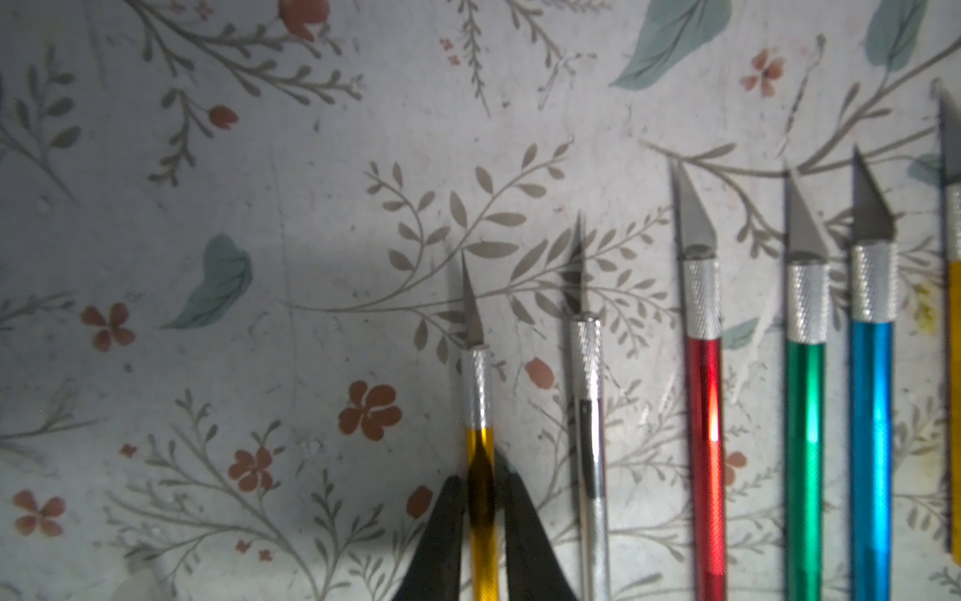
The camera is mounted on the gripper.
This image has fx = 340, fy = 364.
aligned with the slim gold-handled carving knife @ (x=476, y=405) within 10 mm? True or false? false
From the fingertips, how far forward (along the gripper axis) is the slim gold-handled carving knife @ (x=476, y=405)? 7 mm
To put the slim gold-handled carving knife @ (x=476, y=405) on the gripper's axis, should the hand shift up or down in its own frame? up
